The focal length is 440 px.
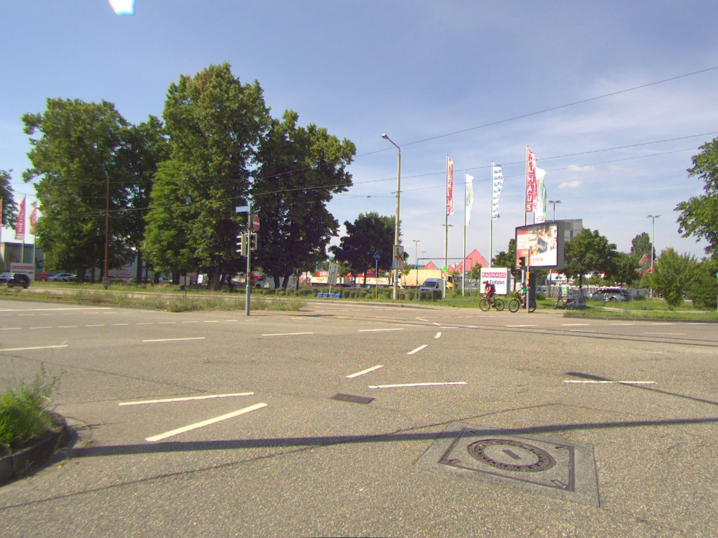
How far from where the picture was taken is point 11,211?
241ft

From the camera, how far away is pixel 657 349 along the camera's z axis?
33.1ft

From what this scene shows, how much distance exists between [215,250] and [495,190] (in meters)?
26.2

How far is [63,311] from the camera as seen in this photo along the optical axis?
16.5 metres

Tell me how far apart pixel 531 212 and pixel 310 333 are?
34425 mm

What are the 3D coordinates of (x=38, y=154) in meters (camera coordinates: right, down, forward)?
(-37.15, -12.78, 50.63)

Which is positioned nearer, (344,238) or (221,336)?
(221,336)

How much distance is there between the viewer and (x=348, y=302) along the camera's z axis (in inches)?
1004

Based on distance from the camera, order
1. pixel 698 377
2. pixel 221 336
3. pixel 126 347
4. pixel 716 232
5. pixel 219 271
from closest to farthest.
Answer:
pixel 698 377 < pixel 126 347 < pixel 221 336 < pixel 716 232 < pixel 219 271

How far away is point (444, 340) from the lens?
1068 centimetres

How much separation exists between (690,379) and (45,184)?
6111 cm

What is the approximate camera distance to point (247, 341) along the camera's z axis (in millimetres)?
9692

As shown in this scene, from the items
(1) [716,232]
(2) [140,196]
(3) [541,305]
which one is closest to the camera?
(3) [541,305]

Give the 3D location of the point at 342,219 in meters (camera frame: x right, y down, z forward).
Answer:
(-1.97, -5.59, 51.69)

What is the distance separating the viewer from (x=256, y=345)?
30.6ft

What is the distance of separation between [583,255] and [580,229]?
4.07 metres

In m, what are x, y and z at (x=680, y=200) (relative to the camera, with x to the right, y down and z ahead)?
(23.73, -4.86, 33.13)

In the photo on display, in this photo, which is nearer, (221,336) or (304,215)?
(221,336)

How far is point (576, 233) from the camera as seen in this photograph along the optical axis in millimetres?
44391

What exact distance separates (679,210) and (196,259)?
42057 millimetres

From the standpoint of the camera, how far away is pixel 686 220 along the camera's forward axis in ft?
103

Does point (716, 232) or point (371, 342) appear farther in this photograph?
point (716, 232)

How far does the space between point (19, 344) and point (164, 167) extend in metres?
40.9
